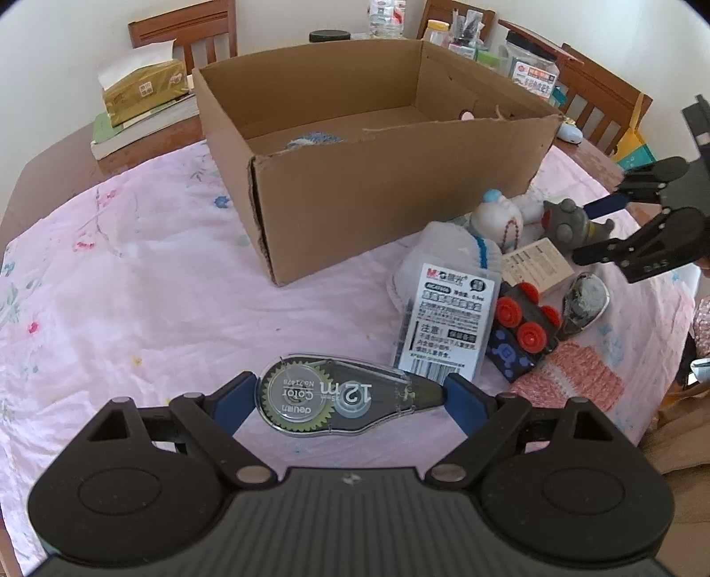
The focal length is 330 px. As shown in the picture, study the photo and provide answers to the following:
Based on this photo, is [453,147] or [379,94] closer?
[453,147]

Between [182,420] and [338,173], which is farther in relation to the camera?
[338,173]

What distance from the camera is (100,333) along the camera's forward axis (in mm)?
194

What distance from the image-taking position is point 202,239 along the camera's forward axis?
0.819 feet

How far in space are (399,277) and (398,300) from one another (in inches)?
0.58

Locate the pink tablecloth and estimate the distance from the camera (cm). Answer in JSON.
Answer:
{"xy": [133, 289], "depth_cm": 21.7}

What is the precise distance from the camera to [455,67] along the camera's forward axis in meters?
0.307

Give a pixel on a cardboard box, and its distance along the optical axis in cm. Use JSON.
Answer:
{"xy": [377, 178], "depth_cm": 18.7}

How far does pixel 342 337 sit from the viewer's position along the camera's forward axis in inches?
8.35

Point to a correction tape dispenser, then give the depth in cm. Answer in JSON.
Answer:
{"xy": [346, 397], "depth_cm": 13.5}

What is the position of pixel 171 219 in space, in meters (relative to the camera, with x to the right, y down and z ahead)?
(-0.160, -0.070, 0.259)

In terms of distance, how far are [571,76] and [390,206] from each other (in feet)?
3.748

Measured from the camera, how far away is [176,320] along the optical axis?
8.18 inches

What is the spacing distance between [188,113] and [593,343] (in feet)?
1.808

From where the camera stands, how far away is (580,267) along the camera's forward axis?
0.855 ft

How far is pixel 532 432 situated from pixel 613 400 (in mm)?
149

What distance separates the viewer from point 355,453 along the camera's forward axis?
0.172 metres

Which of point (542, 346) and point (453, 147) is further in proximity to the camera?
point (453, 147)

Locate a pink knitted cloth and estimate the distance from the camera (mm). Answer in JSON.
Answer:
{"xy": [573, 382], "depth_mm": 163}

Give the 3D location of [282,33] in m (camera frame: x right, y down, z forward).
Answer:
(-0.267, -1.042, 0.973)

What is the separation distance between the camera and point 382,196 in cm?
20.4

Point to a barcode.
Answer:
(432, 369)
